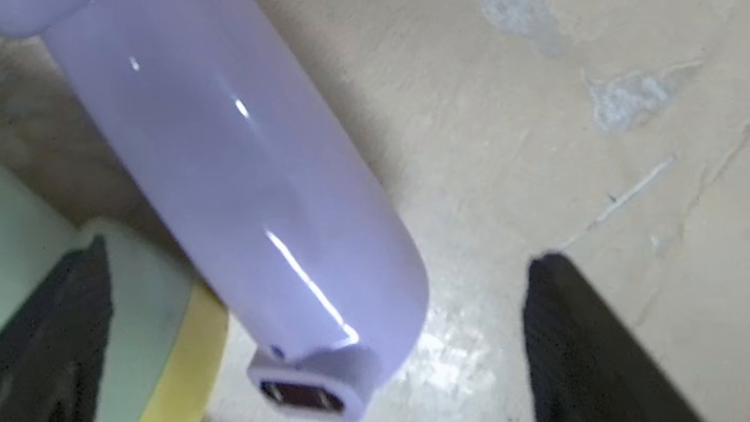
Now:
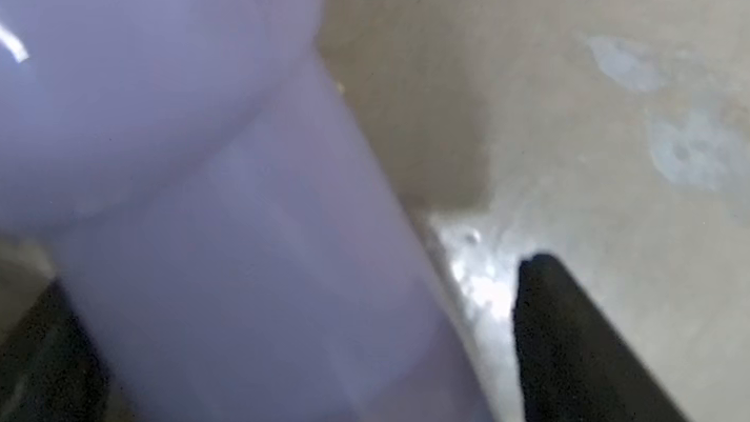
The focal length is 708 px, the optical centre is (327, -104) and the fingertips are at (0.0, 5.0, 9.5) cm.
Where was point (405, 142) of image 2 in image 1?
[320, 5]
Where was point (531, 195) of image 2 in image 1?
[406, 40]
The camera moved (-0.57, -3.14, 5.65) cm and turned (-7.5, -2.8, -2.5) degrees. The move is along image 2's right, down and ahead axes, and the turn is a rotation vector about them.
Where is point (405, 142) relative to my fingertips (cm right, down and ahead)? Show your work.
Match in image 1: (320, 5)
Lens distortion: small
With the camera's turn undone = (320, 5) rotated by (7.5, 2.8, 2.5) degrees = (352, -88)
Shift in y = -88 - 142 = -230 px
Pixels from centre = -88 - (-104) = 16 px
Depth = (focal length × move down - pixels from centre × move ahead) / shift = (708 × (-3.14) - 16 × 5.65) / (-230) = (-2223.12 - 90.4) / (-230) = -2313.52 / (-230) = 10.1 cm
Right of the camera ≈ 1.1 cm
Down from the camera ≈ 3.3 cm
Offset = (right, down, depth) - fingertips = (1.1, 3.3, 10.1) - (0.0, 5.0, 9.5) = (1.1, -1.7, 0.6) cm
If I closed now, would that point be between the fingertips? maybe
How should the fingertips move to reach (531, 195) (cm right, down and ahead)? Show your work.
Match in image 1: (406, 40)
Lens distortion: small
With the camera's turn undone = (406, 40) rotated by (7.5, 2.8, 2.5) degrees = (435, -50)
Shift in y = -50 - 195 = -245 px
Pixels from centre = -50 - (-104) = 54 px
Depth = (focal length × move down - pixels from centre × move ahead) / shift = (708 × (-3.14) - 54 × 5.65) / (-245) = (-2223.12 - 305.1) / (-245) = -2528.22 / (-245) = 10.3 cm
Right of the camera ≈ 3.0 cm
Down from the camera ≈ 4.1 cm
Offset = (right, down, depth) - fingertips = (3.0, 4.1, 10.3) - (0.0, 5.0, 9.5) = (3.0, -0.9, 0.8) cm
If I closed now, would that point be between the fingertips? maybe
